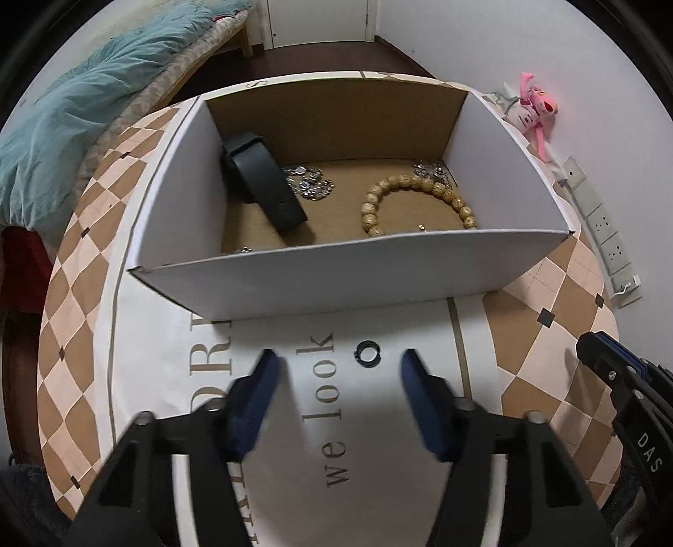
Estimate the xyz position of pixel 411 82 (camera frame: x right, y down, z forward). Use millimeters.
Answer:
(46, -127, 119)

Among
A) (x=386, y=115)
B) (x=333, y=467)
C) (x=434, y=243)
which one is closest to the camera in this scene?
(x=434, y=243)

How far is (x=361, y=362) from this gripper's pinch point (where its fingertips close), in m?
0.01

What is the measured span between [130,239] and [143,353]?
0.10 meters

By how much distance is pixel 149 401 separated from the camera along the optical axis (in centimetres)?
11.4

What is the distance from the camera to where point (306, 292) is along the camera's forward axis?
0.10 metres

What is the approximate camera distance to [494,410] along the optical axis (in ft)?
0.38

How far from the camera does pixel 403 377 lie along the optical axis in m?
0.11

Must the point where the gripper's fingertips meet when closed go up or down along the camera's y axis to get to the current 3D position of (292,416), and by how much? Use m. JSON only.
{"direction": "down", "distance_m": 0.030}

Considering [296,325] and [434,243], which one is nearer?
[434,243]

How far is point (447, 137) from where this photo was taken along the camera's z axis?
6.29 inches

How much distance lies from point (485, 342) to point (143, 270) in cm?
16.7

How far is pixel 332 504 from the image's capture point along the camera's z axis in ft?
0.32

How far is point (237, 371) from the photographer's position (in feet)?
0.41

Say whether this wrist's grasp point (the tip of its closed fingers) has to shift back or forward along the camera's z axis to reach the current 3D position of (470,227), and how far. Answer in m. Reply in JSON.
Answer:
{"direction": "forward", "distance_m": 0.021}

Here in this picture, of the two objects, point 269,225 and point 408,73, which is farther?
point 408,73

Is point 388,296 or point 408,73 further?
point 408,73

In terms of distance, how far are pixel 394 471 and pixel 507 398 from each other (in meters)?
0.08

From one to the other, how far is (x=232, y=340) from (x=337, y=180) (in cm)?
12.5

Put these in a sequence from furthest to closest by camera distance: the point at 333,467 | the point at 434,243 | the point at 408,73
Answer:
1. the point at 408,73
2. the point at 333,467
3. the point at 434,243

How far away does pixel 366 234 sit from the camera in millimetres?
154

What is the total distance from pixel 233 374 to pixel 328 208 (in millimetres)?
116

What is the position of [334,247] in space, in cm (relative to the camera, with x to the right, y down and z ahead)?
(-0.1, -1.1, 7.2)

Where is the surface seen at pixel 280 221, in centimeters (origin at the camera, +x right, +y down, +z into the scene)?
(-3.1, -3.4, 13.2)

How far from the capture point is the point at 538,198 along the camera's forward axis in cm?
9.4

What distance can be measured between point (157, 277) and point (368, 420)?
0.370 ft

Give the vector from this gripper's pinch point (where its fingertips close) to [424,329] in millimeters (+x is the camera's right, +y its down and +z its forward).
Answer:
(47, -11, 3)
